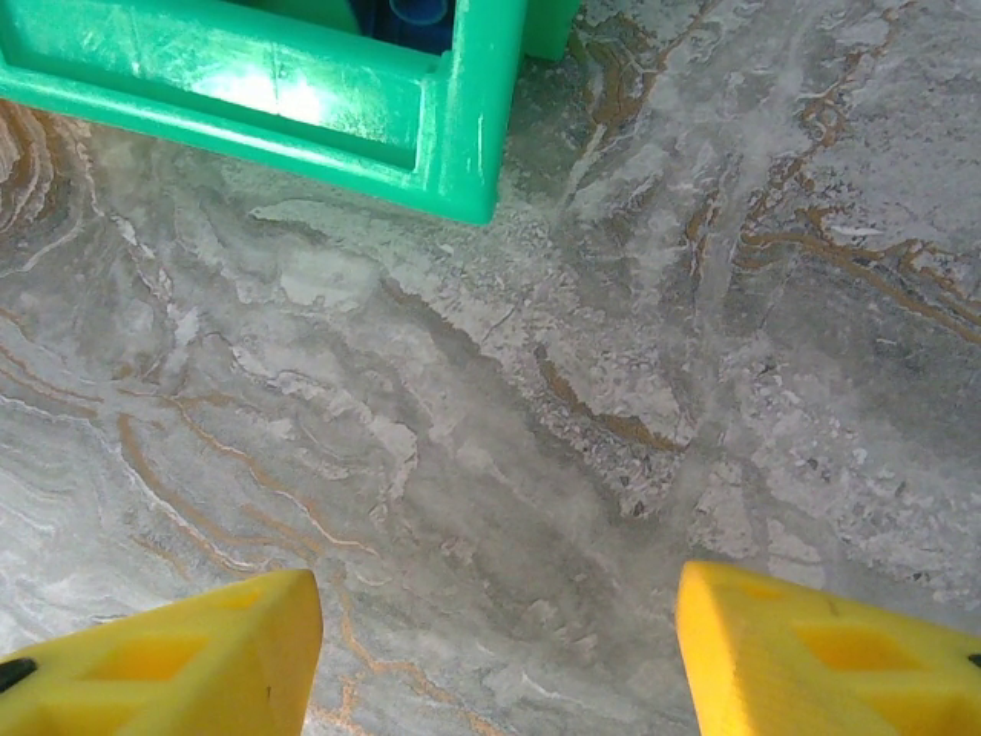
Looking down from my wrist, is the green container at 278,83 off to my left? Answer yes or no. yes
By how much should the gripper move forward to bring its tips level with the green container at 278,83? 5.7 centimetres
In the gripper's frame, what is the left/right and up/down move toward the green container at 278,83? 4.2 centimetres to the left, then 7.3 centimetres up
